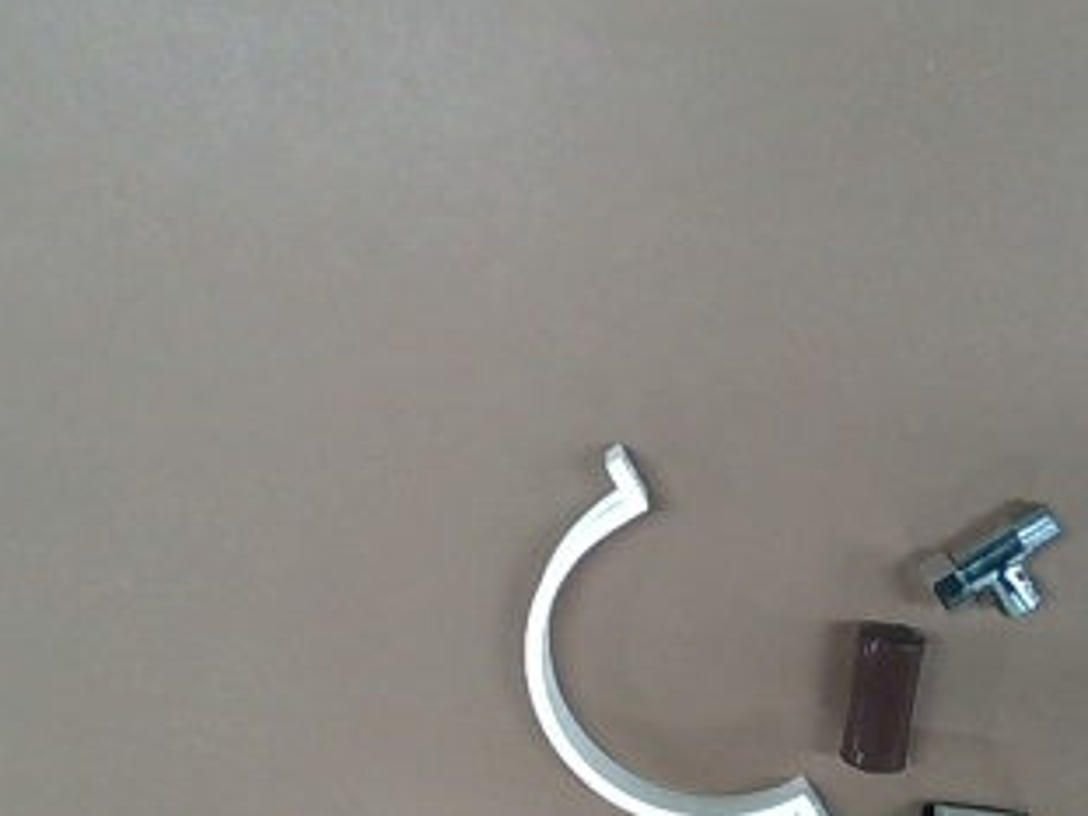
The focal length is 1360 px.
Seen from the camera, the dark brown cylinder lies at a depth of 0.59 m.
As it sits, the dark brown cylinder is 0.02 m tall.
